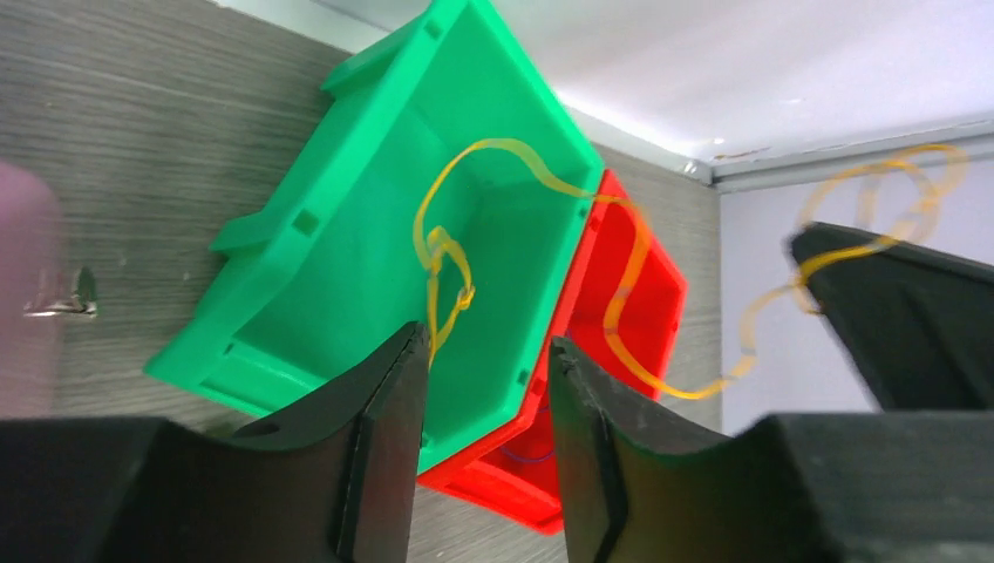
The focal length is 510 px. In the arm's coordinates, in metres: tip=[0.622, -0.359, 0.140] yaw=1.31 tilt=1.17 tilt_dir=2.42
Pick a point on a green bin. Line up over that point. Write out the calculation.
Green bin: at (315, 292)
Going straight down, the gripper lands at: (310, 339)
Offset right in the picture ≈ 0.002 m
Offset up in the picture ≈ 0.021 m
Picture right, in the arm's axes = (cos(yaw), sin(yaw)) = (cos(1.31), sin(1.31)) = (0.258, 0.966)
Picture up, in the arm's axes = (-sin(yaw), cos(yaw)) = (-0.966, 0.258)
Move = offset right × picture right + offset up × picture up = 0.002 × (0.258, 0.966) + 0.021 × (-0.966, 0.258) = (-0.020, 0.007) m
Target = tip + move = (0.622, -0.359) + (-0.020, 0.007) = (0.602, -0.352) m
Distance to move = √((-0.020)² + 0.007²) = 0.021 m
Lined up before the move (within 0.02 m)? 0.021 ≥ 0.02, so no
